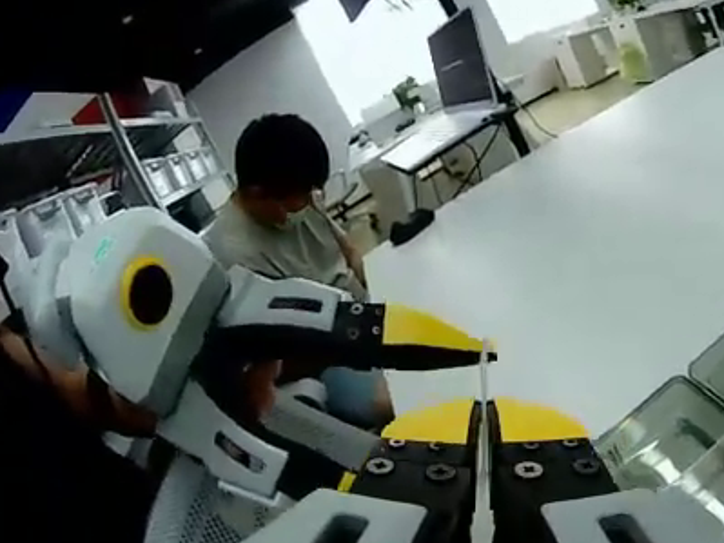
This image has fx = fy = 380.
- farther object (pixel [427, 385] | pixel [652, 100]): pixel [652, 100]
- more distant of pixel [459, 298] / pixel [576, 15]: pixel [576, 15]
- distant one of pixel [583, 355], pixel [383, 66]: pixel [383, 66]
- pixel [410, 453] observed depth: 7.9cm
